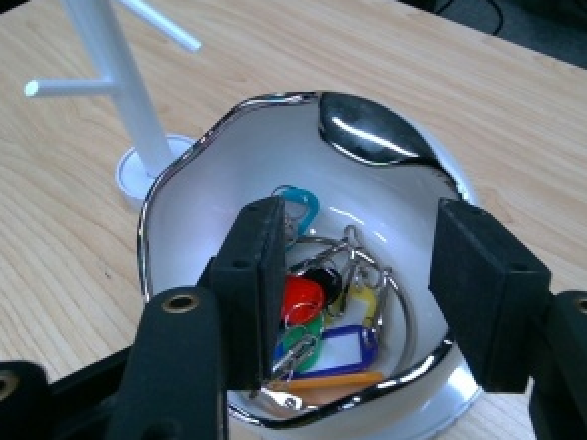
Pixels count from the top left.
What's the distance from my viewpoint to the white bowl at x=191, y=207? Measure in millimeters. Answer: 196 millimeters
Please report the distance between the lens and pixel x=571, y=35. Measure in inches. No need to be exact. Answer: 54 inches
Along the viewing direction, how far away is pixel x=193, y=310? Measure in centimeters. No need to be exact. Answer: 7 centimeters
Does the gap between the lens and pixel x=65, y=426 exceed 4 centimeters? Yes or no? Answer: Yes
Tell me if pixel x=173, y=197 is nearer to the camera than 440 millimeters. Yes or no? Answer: Yes
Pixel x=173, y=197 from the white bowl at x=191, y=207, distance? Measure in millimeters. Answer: 11 millimeters
